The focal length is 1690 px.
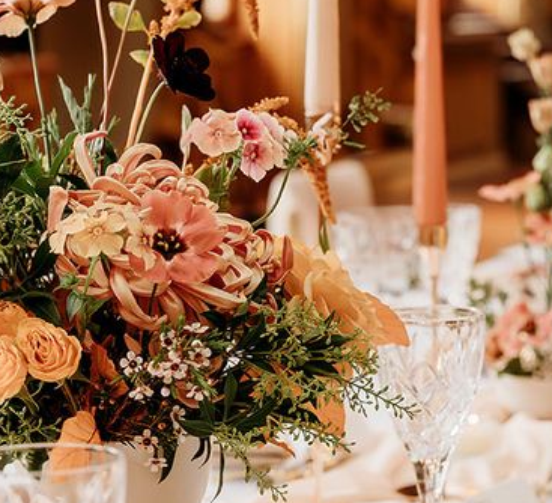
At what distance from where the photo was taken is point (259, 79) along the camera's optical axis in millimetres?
8639

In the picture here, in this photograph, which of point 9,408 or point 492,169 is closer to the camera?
point 9,408

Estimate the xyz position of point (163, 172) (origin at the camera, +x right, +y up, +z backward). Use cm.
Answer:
(-8, 5, -113)

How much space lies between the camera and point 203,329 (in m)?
1.10

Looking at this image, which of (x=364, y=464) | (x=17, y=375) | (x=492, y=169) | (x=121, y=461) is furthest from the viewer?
(x=492, y=169)

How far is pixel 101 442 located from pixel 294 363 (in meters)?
0.14

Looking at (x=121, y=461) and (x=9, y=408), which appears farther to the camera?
(x=9, y=408)

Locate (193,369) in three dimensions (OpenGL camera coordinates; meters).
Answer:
(-0.05, -0.08, -1.09)

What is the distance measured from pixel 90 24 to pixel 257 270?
22.5ft

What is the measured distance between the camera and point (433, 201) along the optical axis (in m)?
1.75

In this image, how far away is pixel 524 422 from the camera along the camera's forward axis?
1.97m

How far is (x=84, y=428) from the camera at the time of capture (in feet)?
3.52

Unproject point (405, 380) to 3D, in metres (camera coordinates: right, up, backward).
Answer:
(0.10, -0.10, -1.32)

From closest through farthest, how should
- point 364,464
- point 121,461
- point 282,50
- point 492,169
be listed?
1. point 121,461
2. point 364,464
3. point 282,50
4. point 492,169

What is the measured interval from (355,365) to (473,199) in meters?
9.85

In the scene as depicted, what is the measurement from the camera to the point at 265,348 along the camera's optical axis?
1.14 m

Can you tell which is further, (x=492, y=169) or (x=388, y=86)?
(x=492, y=169)

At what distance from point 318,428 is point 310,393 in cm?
4

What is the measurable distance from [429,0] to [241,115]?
544 millimetres

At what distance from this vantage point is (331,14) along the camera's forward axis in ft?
5.45

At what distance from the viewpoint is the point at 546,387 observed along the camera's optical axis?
6.67 ft

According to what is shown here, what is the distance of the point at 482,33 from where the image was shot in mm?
11760

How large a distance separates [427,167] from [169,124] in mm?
6392
